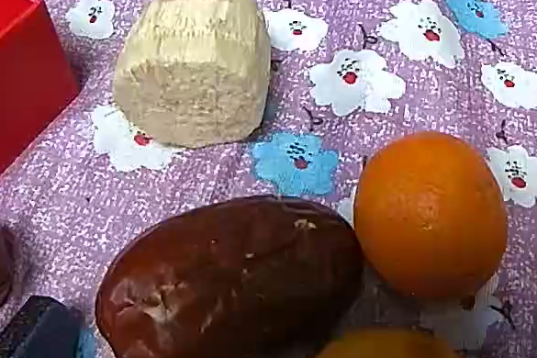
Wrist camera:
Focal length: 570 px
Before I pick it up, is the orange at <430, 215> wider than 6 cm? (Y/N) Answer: N
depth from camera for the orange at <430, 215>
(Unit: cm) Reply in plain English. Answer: Approximately 9.8 cm.
